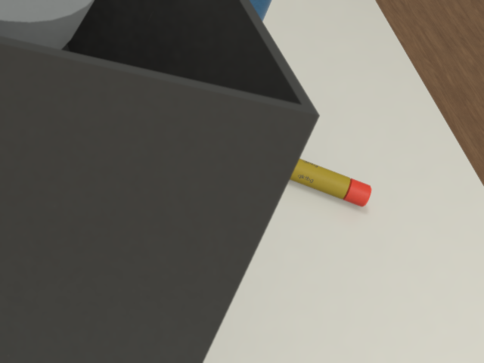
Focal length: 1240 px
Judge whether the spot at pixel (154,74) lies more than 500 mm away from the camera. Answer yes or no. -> No
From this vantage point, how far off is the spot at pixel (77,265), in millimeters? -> 402 mm
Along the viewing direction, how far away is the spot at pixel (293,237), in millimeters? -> 576 mm
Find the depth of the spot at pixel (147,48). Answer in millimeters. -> 537 mm
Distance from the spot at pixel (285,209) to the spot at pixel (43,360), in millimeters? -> 202 mm
